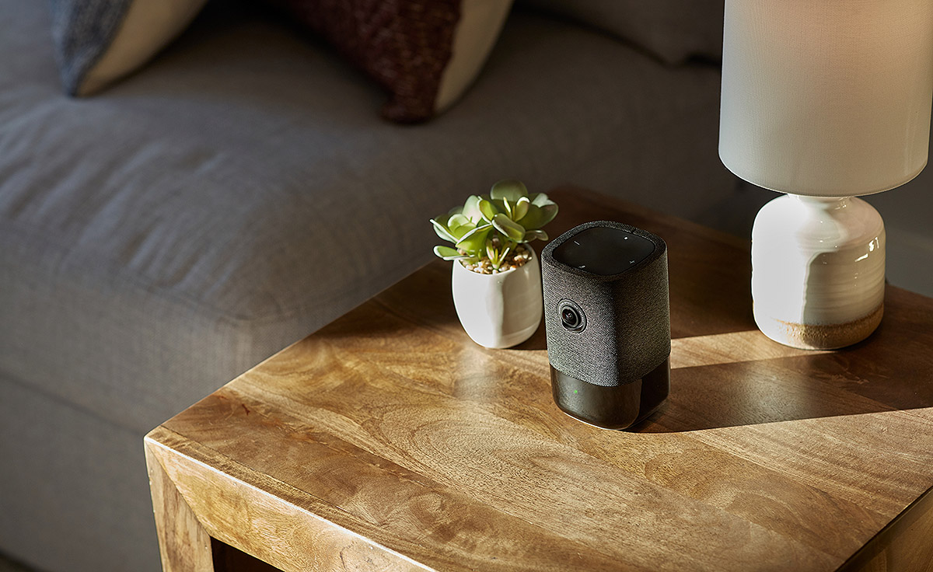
| depth to the potted plant at pixel (496, 261) | 5 feet |
| depth to the succulent plant at pixel (494, 223) | 4 feet |
| depth to pixel (317, 214) | 6 feet |
| depth to the smart speaker at pixel (608, 322) | 4 feet |
| depth to pixel (917, 25) | 4 feet |
| depth to pixel (100, 370) | 6 feet |
| pixel (572, 202) to the potted plant at pixel (496, 261) straight line | 1 foot |
